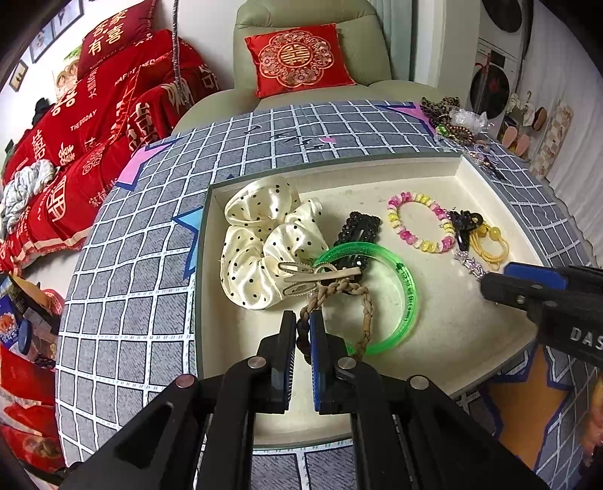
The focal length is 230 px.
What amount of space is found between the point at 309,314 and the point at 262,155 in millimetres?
238

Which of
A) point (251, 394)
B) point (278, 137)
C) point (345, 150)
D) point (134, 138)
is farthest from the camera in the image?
point (134, 138)

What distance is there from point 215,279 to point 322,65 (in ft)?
3.174

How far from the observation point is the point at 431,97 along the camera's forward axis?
1.874ft

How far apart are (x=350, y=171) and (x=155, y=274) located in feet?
0.711

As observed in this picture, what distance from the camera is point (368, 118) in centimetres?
33.3

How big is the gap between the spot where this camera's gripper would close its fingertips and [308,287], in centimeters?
2.6

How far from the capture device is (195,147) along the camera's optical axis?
1.077 feet

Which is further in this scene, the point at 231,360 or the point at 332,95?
the point at 332,95

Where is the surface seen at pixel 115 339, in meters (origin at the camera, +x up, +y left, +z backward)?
(-0.076, 0.176, -0.154)

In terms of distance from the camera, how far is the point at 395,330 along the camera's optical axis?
0.462ft

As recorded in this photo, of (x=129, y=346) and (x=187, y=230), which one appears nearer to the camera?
(x=129, y=346)

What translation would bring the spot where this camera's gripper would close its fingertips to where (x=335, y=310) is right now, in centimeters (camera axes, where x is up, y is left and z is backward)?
(-0.1, -2.2, -2.7)

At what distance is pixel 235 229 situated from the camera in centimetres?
17.0

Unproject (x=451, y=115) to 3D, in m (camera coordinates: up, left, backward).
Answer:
(0.259, -0.268, -0.300)

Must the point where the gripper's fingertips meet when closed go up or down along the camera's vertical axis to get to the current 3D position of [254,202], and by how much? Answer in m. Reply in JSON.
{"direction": "up", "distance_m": 0.075}

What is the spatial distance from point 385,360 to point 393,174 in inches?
7.33

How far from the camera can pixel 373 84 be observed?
82.6 centimetres

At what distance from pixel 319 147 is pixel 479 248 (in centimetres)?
22.7

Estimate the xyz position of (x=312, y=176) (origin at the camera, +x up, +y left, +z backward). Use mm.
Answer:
(78, -8, -214)

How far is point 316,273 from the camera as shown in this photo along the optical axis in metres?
0.148

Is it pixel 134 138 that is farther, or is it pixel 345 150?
pixel 134 138

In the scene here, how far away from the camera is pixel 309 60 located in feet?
2.253

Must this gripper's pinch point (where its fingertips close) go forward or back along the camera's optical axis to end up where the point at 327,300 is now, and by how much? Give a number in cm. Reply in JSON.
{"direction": "forward", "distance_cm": 3.1}

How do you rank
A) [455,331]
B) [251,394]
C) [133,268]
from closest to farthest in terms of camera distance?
[251,394]
[455,331]
[133,268]

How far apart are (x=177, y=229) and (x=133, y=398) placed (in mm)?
174

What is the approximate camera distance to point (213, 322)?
14.4cm
